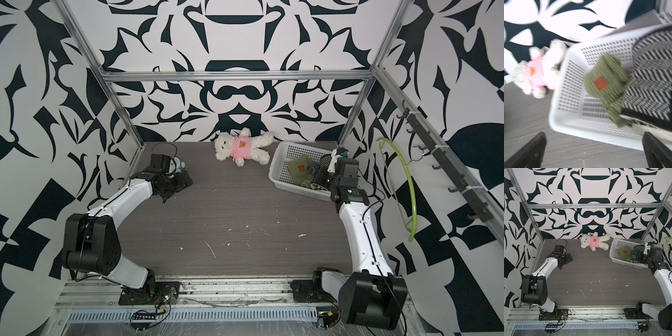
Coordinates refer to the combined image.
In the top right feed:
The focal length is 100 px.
### Is the green knitted hat at (603, 80) located on the left relative to the gripper in this image?
[A] Yes
[B] No
B

### Tell me the sideways offset of the scarf at (657, 82) relative to the end effector.
[A] left 12.1 centimeters
[B] right 12.1 centimeters
B

### How far is the scarf at (657, 82) beyond where the jaws currently end, along the gripper axis?
[A] 19.1 centimeters
[B] 12.3 centimeters
[C] 29.7 centimeters
[D] 46.3 centimeters
B

### By how much should the gripper move forward to bring its tips level with the green knitted hat at (603, 80)?
[A] 19.9 centimeters
[B] 34.1 centimeters
[C] 58.5 centimeters
[D] 11.6 centimeters
A

